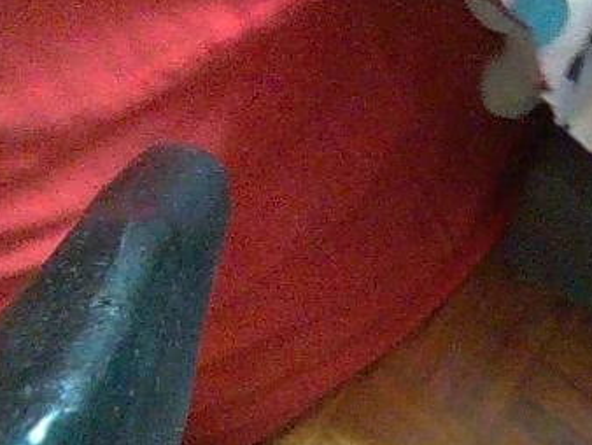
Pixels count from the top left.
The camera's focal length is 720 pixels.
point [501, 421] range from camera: 60.9 centimetres
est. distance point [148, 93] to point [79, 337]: 19.0 centimetres
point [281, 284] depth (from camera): 44.8 centimetres
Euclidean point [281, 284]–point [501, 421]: 27.8 centimetres
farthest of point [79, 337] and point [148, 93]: Point [148, 93]
